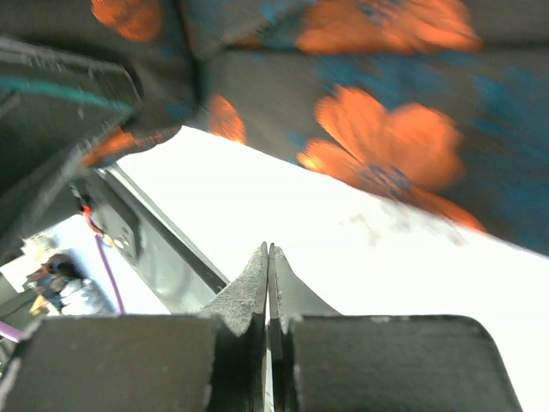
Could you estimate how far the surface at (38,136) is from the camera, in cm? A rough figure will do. approximately 8 centimetres
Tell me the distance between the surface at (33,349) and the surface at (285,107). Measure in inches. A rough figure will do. approximately 4 inches
